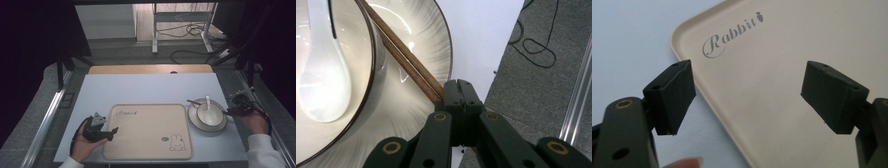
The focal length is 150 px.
What depth does the camera see point (540,13) at in inches? Return JSON. -> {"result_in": 35.9}
What depth does the camera see the white spoon at (324,70) at in inches? Return JSON. -> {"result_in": 4.4}
What depth does the camera see the plate at (411,34) at in inches? Return JSON. -> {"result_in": 5.9}
What depth does the camera see the metal rail at (579,94) at in inches? Return JSON. -> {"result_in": 34.3}
